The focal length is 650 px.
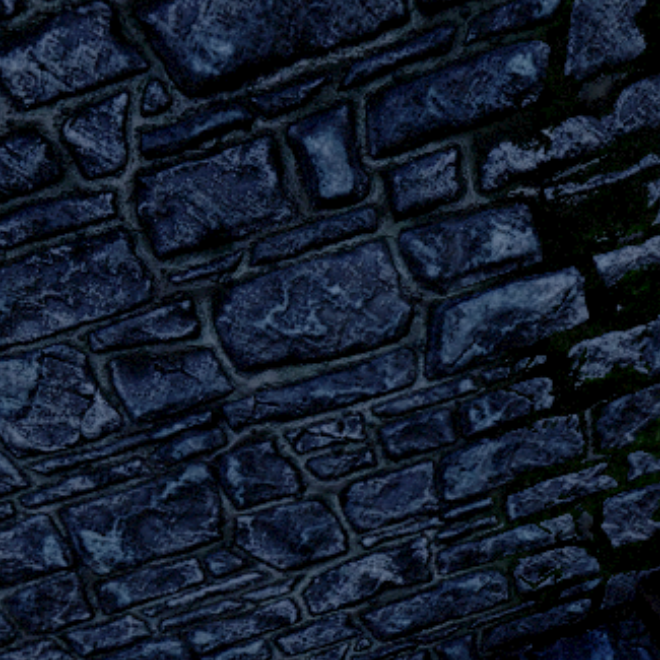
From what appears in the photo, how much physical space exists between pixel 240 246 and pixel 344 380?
2.80ft

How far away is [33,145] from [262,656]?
10.7ft

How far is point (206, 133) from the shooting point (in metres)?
2.74

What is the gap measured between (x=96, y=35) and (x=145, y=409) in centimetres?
159

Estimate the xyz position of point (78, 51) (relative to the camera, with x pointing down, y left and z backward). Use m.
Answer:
(-1.01, 0.94, -2.56)

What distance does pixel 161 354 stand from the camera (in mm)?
3071

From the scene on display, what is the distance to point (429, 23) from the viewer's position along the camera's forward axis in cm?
274

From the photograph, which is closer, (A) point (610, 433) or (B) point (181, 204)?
(B) point (181, 204)

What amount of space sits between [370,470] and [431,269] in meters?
1.16

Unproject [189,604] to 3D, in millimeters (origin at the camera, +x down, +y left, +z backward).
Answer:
(1672, 853, -3715)

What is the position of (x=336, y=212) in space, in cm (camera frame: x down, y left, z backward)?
(-49, -2, -296)

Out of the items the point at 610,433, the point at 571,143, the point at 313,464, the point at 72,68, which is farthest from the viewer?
the point at 610,433

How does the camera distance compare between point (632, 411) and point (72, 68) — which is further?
point (632, 411)

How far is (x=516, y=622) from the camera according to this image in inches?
168

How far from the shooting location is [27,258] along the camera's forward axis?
2803 millimetres

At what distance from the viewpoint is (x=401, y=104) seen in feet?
9.30

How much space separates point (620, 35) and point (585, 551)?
115 inches

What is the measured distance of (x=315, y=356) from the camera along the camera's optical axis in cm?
321

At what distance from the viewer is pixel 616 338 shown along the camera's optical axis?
11.4ft

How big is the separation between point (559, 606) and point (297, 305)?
288 cm

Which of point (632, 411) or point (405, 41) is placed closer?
point (405, 41)

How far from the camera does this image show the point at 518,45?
2831mm

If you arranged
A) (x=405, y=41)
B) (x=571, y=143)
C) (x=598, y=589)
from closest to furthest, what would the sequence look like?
(x=405, y=41) < (x=571, y=143) < (x=598, y=589)
